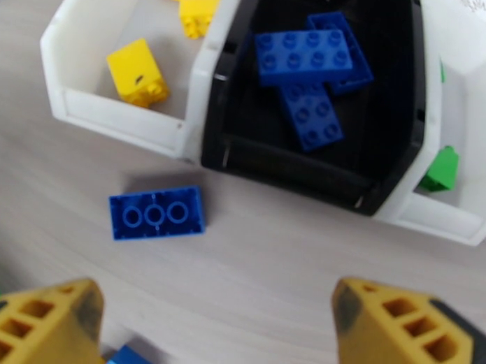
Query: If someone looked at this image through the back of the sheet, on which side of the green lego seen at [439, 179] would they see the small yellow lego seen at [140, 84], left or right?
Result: Right.
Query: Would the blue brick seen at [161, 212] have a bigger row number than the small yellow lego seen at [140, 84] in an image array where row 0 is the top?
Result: Yes.
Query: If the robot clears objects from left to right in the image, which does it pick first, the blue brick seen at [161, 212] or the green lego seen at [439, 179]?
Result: The blue brick.
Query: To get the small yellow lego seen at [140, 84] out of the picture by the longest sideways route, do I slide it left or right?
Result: Right.
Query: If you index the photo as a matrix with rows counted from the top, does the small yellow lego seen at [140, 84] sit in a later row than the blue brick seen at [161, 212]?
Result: No.
